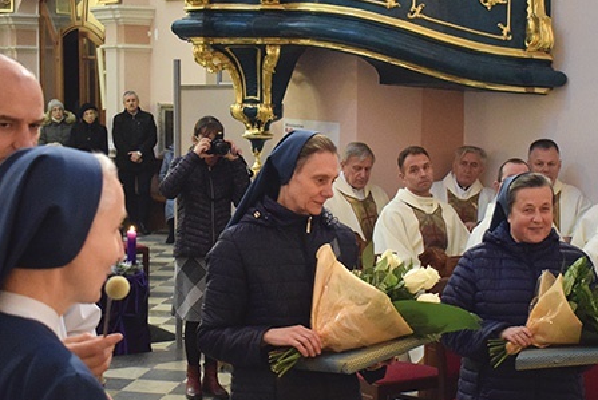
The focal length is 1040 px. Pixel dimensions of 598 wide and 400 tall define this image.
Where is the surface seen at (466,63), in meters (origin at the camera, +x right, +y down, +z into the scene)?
(1.15, -0.94, 7.17)

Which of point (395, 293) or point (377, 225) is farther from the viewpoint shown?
point (377, 225)

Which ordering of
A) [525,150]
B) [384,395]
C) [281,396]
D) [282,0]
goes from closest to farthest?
[281,396], [384,395], [282,0], [525,150]

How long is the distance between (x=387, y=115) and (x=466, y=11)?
1049 millimetres

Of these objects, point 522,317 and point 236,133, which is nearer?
point 522,317

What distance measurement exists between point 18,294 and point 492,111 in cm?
684

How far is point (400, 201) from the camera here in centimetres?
702

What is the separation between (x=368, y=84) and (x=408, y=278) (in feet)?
14.8

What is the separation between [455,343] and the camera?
377cm

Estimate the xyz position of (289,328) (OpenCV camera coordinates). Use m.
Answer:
(-0.03, 0.39, 3.19)

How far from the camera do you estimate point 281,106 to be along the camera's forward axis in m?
7.12

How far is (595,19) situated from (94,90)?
13.5 metres

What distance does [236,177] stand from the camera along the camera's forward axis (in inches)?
263

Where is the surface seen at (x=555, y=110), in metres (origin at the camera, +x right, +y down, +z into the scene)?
(1.90, -0.66, 7.70)

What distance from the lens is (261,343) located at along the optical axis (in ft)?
10.5

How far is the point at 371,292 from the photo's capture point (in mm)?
3188

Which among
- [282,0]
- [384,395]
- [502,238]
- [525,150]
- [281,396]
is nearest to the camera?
[281,396]

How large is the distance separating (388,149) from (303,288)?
15.7 feet

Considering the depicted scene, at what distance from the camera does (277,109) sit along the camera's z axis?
7.12 metres

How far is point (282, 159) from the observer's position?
3378 mm

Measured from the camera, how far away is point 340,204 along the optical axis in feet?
24.1

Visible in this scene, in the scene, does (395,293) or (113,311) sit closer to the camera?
(395,293)

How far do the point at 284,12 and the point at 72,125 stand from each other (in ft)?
32.7
